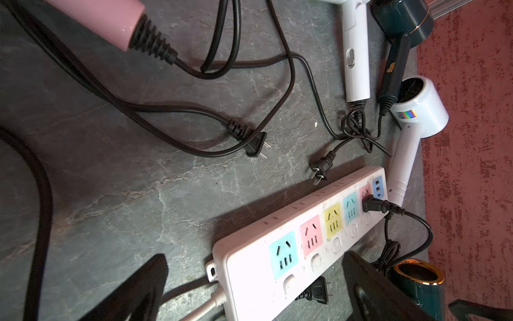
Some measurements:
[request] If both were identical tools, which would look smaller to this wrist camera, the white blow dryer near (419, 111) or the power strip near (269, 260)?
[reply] the white blow dryer
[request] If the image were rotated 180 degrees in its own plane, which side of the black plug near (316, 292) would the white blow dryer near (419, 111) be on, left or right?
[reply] left
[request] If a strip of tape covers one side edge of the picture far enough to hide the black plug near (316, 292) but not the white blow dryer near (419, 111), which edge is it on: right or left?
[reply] left
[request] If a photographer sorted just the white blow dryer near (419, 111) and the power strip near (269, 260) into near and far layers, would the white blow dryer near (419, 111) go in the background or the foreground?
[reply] the background
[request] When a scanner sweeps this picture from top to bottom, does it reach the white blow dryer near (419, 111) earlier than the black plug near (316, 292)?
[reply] yes
